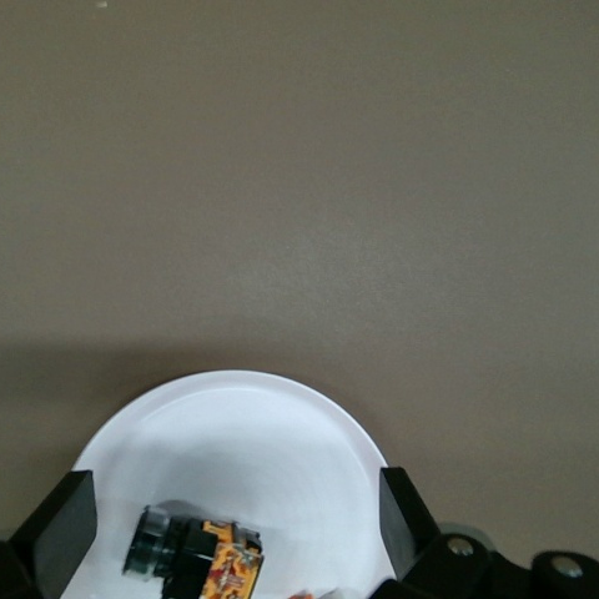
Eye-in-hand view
**Question:** How far must the end effector move forward until its tips are level with the plate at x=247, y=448 (inches)? Roughly is fine. Format: JSON
**Answer:** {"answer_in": 4}

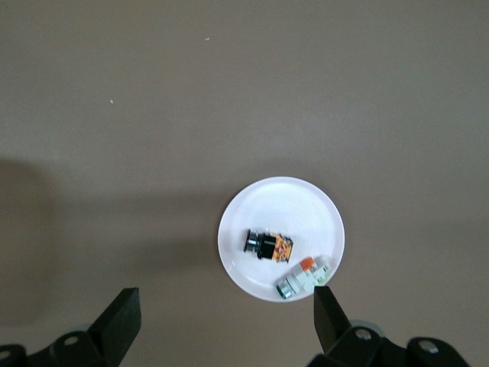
**Question:** How far must the end effector move forward until its tips are level with the plate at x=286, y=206 (inches)? Roughly is fine. Format: JSON
**Answer:** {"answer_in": 11}

